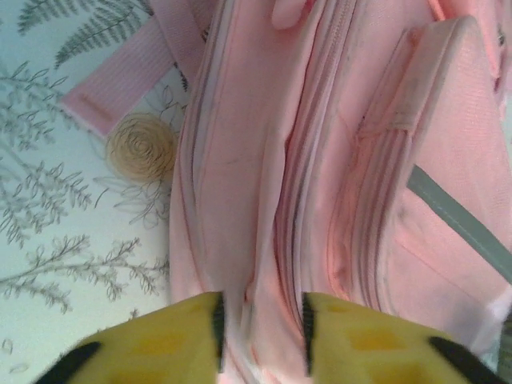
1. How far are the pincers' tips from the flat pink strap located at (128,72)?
15 cm away.
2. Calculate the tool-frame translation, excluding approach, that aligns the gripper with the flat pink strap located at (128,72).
Go 7 cm to the left and 6 cm up.
